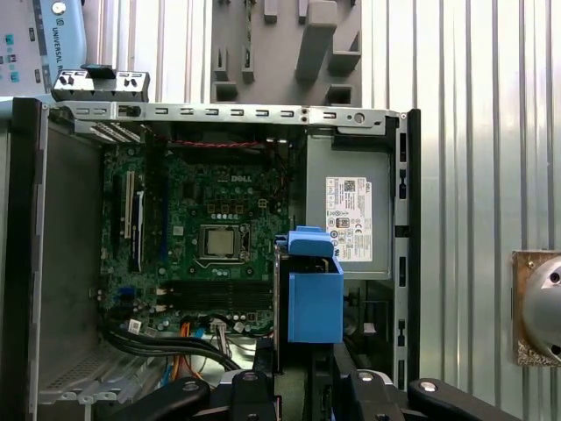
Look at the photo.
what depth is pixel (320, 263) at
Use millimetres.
Close to 133 millimetres.
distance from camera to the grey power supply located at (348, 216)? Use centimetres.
It's about 31.9 centimetres away.
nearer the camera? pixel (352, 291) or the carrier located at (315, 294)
Should be the carrier located at (315, 294).
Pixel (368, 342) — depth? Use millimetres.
Looks like 437 millimetres.
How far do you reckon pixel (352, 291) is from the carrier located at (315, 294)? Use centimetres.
It comes to 36.1 centimetres.
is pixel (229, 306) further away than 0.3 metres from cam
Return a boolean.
True
